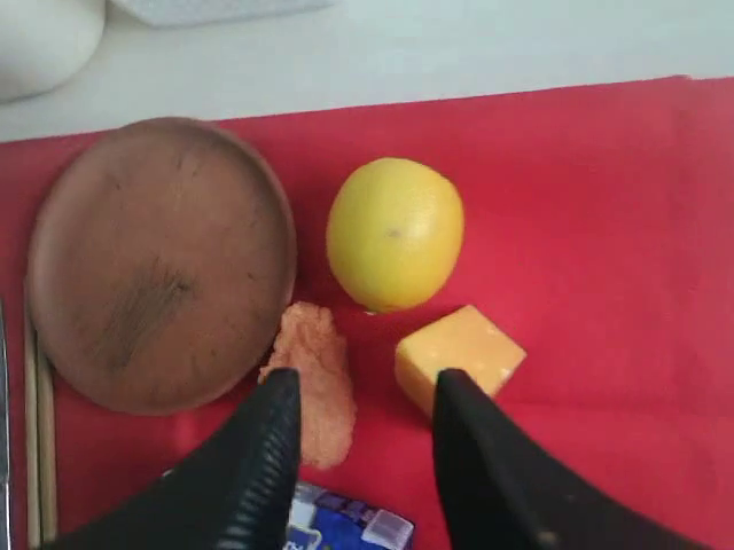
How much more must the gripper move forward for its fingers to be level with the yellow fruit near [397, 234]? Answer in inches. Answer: 3.9 in
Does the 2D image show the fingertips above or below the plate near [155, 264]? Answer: below
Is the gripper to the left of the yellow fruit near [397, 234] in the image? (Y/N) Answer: Y
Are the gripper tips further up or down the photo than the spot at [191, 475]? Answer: up
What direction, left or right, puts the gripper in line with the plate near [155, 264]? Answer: left
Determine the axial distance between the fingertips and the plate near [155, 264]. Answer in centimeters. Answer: 17.0 cm
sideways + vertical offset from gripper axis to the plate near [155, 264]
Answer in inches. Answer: 4.2 in left / 1.3 in down
